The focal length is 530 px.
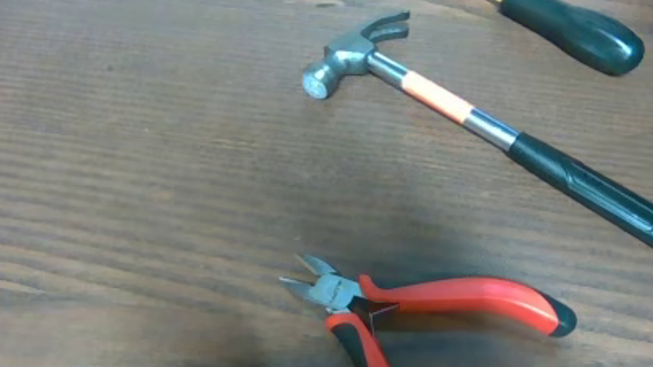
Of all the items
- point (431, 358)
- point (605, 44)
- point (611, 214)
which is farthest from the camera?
point (605, 44)

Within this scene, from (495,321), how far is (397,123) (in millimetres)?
102

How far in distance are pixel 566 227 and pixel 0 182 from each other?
245mm

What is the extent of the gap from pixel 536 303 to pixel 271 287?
100 millimetres

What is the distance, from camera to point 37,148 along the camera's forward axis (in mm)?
246

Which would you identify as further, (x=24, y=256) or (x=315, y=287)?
(x=24, y=256)

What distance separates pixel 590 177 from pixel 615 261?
0.036m

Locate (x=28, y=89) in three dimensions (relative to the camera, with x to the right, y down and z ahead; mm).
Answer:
(-144, -45, 266)

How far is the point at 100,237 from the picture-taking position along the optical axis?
21.9 cm

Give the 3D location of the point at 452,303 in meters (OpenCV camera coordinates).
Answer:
(0.047, 0.044, 0.188)

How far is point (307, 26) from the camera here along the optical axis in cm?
28.6

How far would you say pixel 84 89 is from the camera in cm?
26.5

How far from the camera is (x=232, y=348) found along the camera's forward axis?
19.2 centimetres

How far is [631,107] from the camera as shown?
250mm

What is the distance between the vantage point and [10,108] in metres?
0.259

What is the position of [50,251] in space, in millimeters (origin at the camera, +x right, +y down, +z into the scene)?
(-111, 28, 217)

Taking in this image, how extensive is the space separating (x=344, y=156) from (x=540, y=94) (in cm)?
10.5

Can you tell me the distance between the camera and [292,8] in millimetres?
294

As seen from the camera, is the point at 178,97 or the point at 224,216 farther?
the point at 178,97

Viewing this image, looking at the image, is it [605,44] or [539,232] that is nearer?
[539,232]

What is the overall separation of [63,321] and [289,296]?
0.279 ft

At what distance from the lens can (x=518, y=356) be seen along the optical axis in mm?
186

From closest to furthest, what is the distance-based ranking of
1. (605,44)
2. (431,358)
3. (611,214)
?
(431,358) < (611,214) < (605,44)
